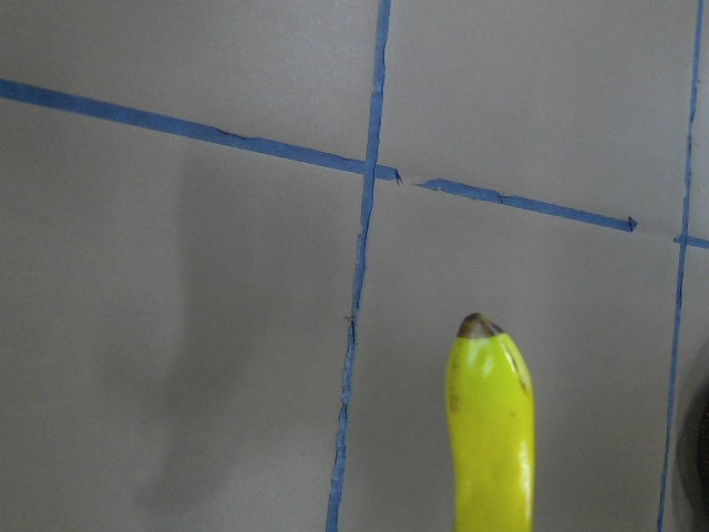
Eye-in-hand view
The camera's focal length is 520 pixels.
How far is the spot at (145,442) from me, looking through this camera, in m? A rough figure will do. Around 0.31 m.
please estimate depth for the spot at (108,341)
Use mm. Around 298 mm.
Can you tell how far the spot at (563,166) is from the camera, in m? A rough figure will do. Around 0.47 m.
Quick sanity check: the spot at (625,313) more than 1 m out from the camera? No.
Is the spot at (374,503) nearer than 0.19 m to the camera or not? No.
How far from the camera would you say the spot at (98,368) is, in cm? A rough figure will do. Around 30 cm.
